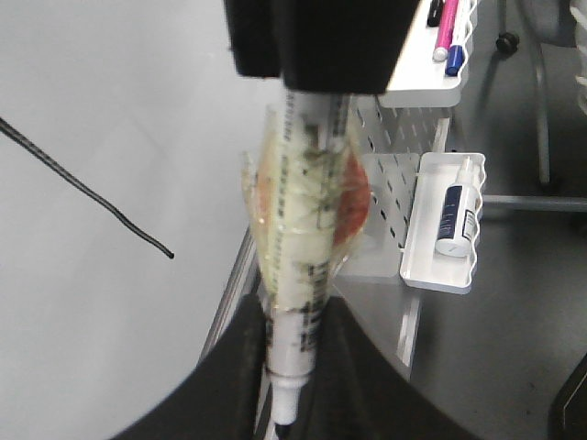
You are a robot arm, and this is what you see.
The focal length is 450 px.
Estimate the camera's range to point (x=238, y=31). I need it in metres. Maybe 0.073 m.
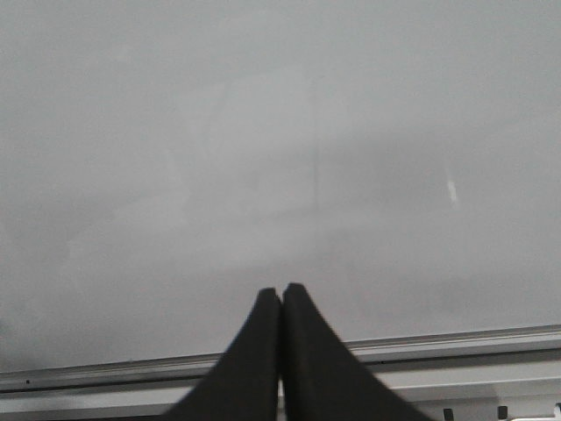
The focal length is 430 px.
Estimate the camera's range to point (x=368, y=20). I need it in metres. Maybe 0.210 m.
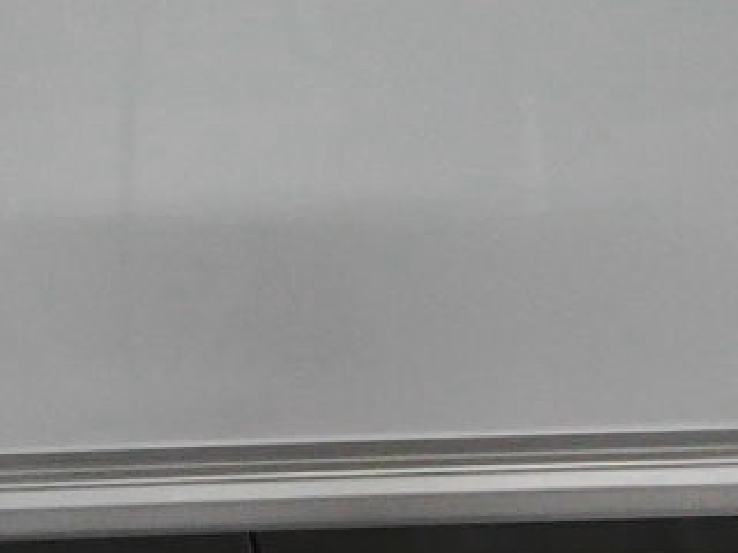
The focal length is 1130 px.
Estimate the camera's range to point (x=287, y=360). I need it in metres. Maybe 0.256 m.
